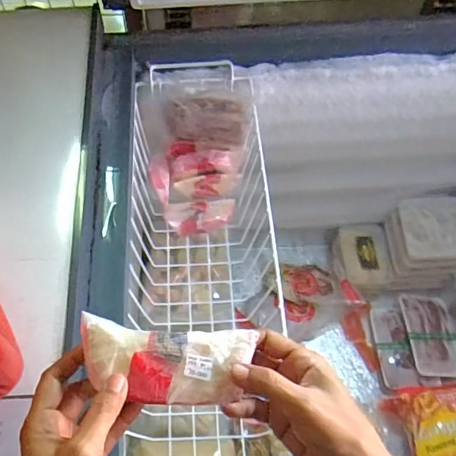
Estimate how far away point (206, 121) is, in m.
0.774
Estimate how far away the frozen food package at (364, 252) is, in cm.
121.5
